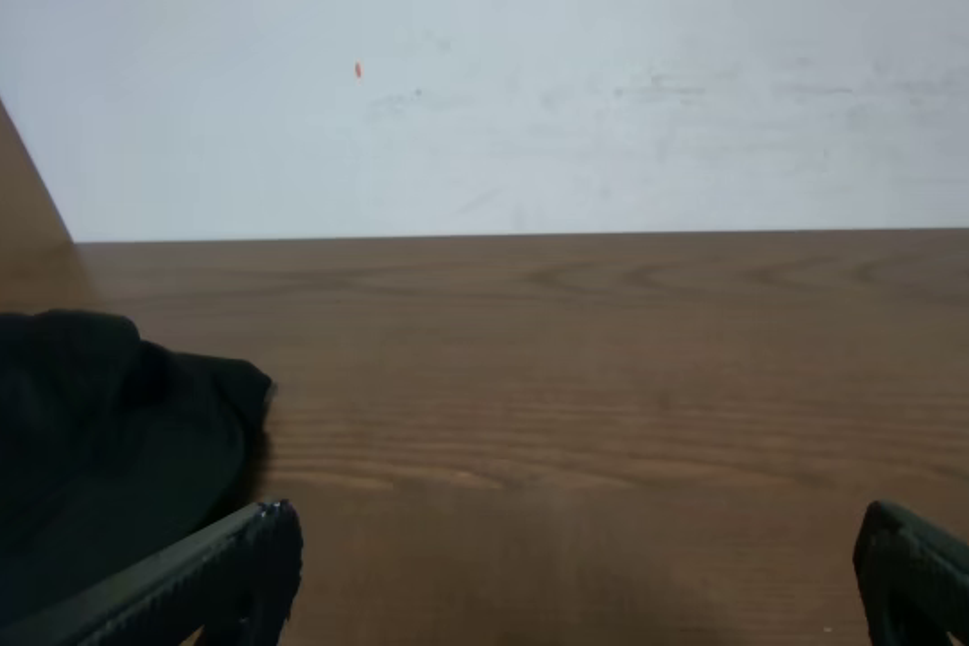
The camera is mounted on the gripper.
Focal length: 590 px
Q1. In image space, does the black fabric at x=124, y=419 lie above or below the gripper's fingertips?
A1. above

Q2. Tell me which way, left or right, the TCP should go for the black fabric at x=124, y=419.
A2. left

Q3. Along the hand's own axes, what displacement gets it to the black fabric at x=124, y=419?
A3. 9.5 inches left, then 4.4 inches down, then 7.3 inches forward

